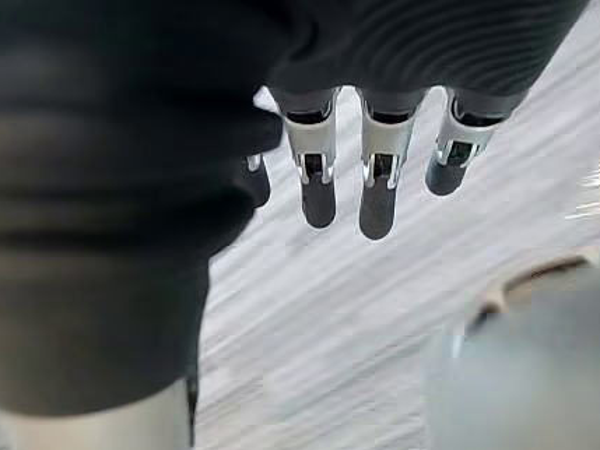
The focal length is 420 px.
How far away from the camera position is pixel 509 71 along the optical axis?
7.6 centimetres

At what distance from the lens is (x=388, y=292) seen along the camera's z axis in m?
0.626

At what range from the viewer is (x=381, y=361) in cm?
61.2

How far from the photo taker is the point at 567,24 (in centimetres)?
6.8

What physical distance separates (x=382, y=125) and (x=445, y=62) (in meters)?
0.051

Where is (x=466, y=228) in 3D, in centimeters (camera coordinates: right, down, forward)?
(23.5, 0.5, 57.3)

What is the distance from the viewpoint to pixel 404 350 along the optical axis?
23.37 inches

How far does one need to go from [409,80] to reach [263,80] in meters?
0.034

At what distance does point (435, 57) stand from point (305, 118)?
0.050 m

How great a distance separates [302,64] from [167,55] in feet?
0.105

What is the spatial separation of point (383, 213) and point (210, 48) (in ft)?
0.427

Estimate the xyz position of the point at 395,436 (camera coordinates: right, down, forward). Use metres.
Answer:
(0.135, 0.302, 0.578)

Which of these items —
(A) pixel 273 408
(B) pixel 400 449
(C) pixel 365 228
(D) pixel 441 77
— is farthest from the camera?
(A) pixel 273 408

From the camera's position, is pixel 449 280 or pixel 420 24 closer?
pixel 420 24

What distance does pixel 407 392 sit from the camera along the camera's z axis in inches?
22.79

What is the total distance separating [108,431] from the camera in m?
0.058

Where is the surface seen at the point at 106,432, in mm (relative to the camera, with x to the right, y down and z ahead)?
(-26, 28, 58)

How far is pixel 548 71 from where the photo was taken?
21.52 inches

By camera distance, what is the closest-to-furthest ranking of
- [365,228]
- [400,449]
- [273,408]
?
[365,228]
[400,449]
[273,408]

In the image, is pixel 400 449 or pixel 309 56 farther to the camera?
pixel 400 449

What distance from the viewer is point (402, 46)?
66 millimetres

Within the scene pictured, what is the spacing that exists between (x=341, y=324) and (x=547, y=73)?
46.9 centimetres

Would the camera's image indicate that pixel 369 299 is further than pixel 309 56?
Yes
